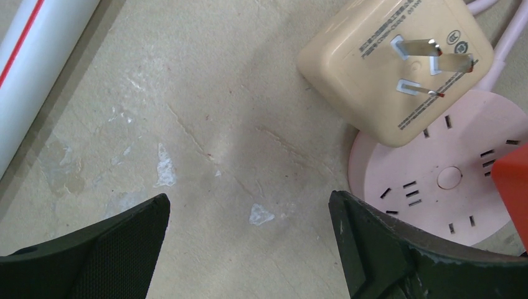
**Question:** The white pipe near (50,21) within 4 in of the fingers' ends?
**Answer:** no

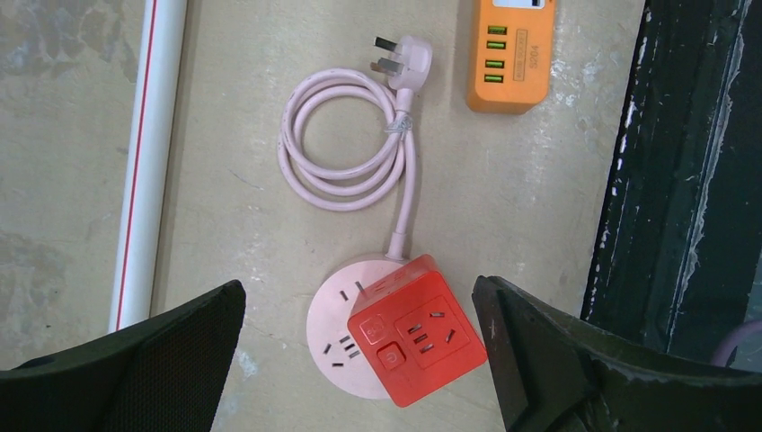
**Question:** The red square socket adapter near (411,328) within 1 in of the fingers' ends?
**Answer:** no

